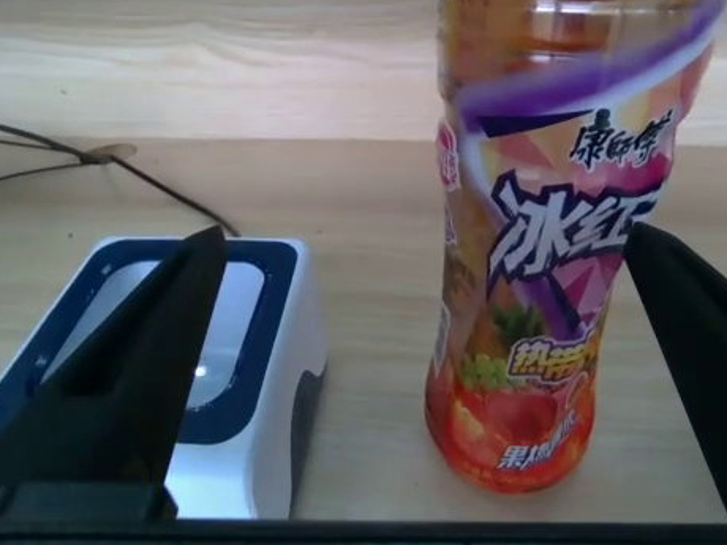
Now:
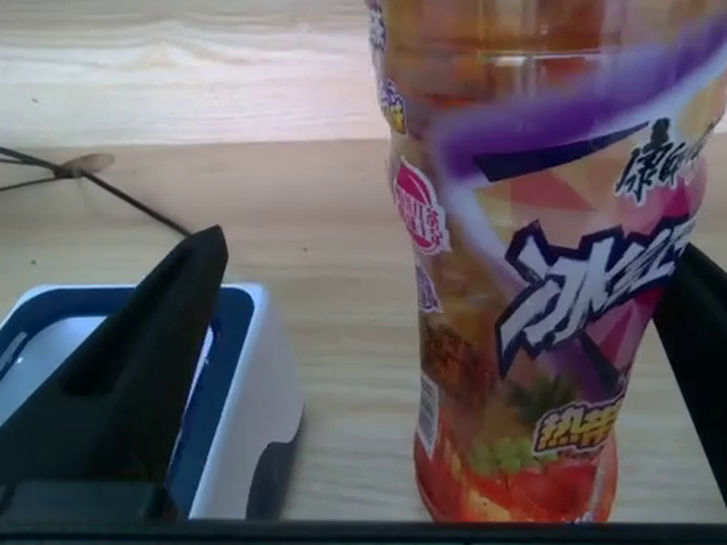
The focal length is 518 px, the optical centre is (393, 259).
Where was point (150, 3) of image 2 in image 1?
[181, 7]
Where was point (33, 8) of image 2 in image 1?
[72, 7]
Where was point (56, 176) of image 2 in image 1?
[82, 162]
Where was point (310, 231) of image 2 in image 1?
[324, 216]
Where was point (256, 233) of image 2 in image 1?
[275, 216]
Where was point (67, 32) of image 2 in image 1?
[101, 30]
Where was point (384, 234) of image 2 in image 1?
[392, 221]
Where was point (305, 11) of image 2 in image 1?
[324, 20]
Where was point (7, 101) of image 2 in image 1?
[38, 92]
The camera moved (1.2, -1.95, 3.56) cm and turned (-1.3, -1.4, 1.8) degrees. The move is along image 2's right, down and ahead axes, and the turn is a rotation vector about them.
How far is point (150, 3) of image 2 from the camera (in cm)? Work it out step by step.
In image 1: (181, 7)
Lens distortion: small
Corrected for the turn = (181, 7) rotated by (1.3, 1.4, -1.8) degrees = (185, 2)
Shift in x = 185 - 150 = 35 px
Pixels from centre = 185 - 393 = -208 px
Depth = (focal length * move right - pixels from centre * move ahead) / shift = (518 * 1.2 - (-208) * 3.56) / 35 = (621.6 - (-740.48)) / 35 = 1362.08 / 35 = 38.9 cm
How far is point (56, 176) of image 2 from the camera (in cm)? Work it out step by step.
In image 1: (82, 162)
Lens distortion: small
Corrected for the turn = (82, 162) rotated by (1.3, 1.4, -1.8) degrees = (95, 161)
Shift in x = 95 - 56 = 39 px
Pixels from centre = 95 - 393 = -298 px
Depth = (focal length * move right - pixels from centre * move ahead) / shift = (518 * 1.2 - (-298) * 3.56) / 39 = (621.6 - (-1060.88)) / 39 = 1682.48 / 39 = 43.1 cm
